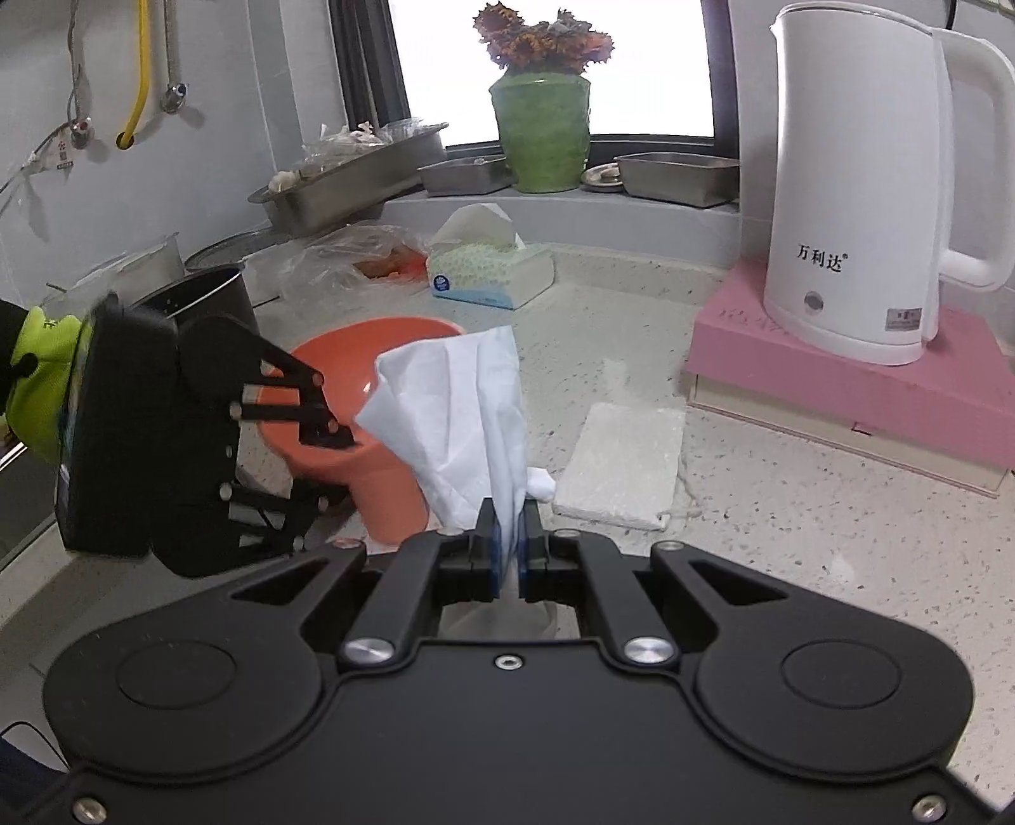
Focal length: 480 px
How wide is the sponge at [622, 471] from the gripper's point of view? Give it in millimetres.
=> About 66 millimetres
Is the black pot at [216, 290] or the sponge at [622, 471] the nearer one?
=> The sponge
Along its longest axis, how long is the tissue box at [477, 273]? Give it in millimetres.
=> About 150 millimetres
